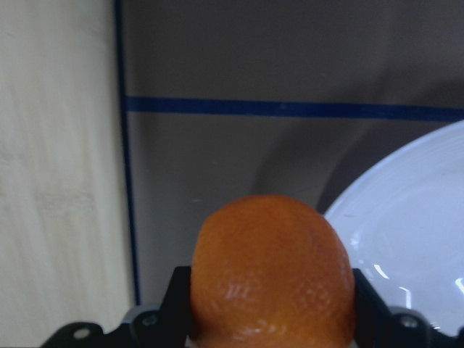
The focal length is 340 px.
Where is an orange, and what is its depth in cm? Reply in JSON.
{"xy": [272, 283], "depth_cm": 11.8}
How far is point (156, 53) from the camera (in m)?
0.18
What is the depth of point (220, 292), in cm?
12.0
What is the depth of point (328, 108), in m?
0.20
